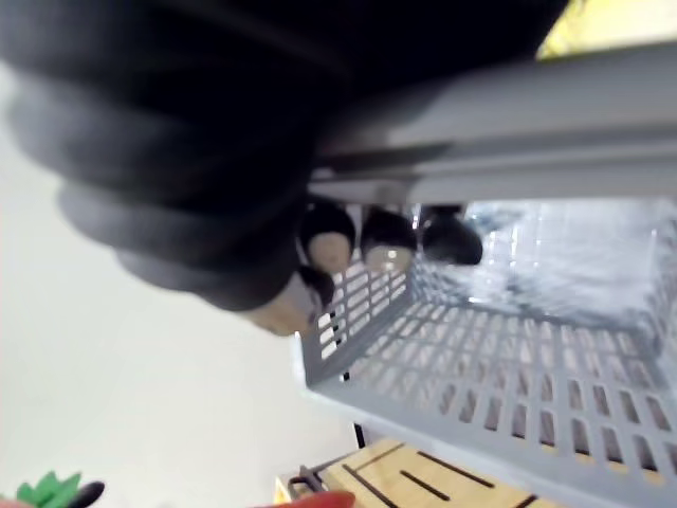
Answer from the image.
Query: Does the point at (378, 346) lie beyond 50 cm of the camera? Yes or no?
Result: No
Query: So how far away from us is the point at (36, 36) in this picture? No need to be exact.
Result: 4 cm
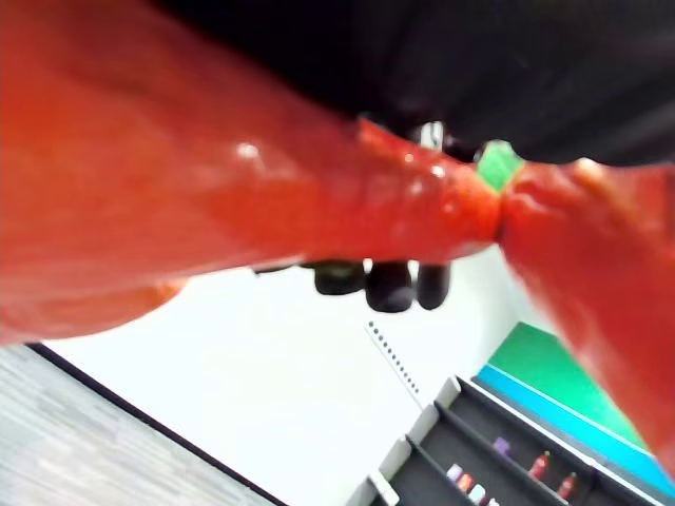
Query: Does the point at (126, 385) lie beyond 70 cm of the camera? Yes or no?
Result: Yes
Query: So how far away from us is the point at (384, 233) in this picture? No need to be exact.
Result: 8 cm
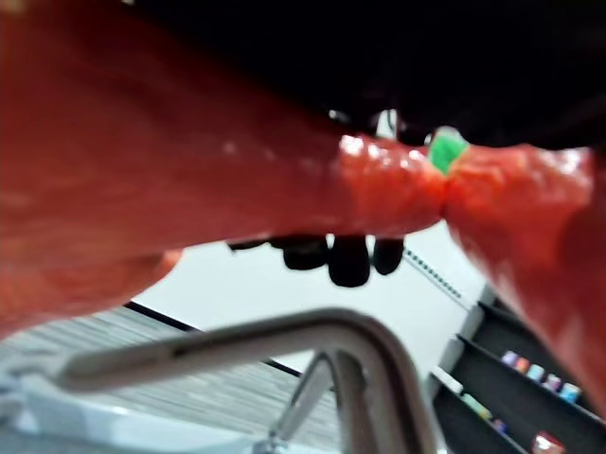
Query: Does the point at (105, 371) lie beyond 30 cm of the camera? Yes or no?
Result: No
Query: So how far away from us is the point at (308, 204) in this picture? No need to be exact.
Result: 7 cm
